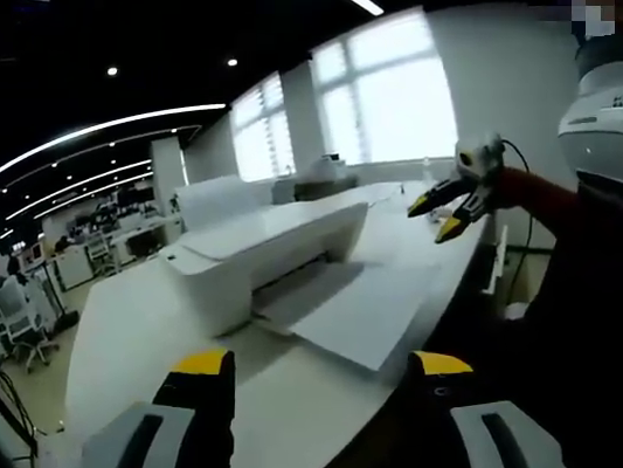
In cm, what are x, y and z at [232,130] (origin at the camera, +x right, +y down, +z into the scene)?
(-159.8, -208.4, 446.7)

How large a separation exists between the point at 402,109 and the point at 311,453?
9.267 feet

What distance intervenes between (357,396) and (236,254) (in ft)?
0.774

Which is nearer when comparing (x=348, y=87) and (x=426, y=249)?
(x=426, y=249)

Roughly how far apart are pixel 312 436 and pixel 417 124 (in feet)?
8.923

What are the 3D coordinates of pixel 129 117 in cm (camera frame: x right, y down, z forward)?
(-302.0, -194.9, 289.9)

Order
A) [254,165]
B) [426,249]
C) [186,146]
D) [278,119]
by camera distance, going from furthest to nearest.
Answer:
1. [186,146]
2. [254,165]
3. [278,119]
4. [426,249]

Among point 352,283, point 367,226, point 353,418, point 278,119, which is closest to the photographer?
point 353,418

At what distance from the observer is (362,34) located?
222.6 centimetres

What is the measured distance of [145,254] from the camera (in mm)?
3500

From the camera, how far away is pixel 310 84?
294.9cm

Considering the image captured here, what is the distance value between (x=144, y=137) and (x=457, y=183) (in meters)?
6.210

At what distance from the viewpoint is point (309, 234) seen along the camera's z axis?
41.8 cm

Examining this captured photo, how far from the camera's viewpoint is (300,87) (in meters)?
3.067

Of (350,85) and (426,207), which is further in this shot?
(350,85)

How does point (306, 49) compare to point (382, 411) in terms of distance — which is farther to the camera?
point (306, 49)

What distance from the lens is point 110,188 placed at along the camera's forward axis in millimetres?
4411

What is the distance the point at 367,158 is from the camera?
2800 mm

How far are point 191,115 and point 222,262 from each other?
5745 mm

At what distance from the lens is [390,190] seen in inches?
65.72

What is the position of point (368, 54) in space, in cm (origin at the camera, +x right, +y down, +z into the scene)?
(66.5, -213.6, 229.7)

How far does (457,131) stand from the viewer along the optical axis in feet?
6.498

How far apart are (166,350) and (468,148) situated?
1.909ft
